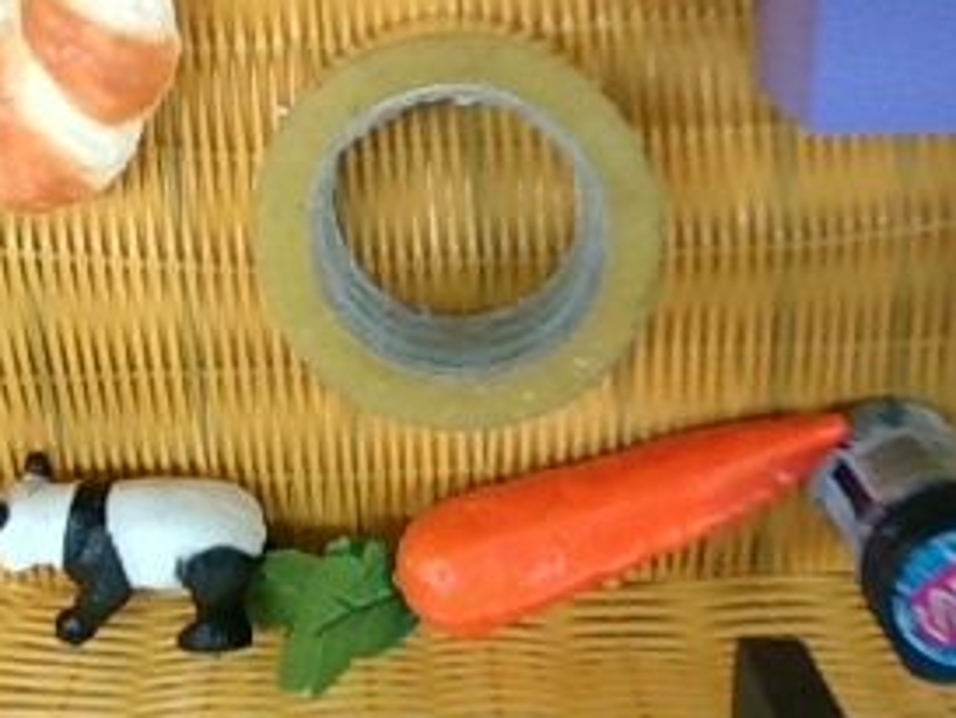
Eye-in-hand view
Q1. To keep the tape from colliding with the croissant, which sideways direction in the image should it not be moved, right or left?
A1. Left

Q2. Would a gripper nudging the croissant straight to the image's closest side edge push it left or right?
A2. Left

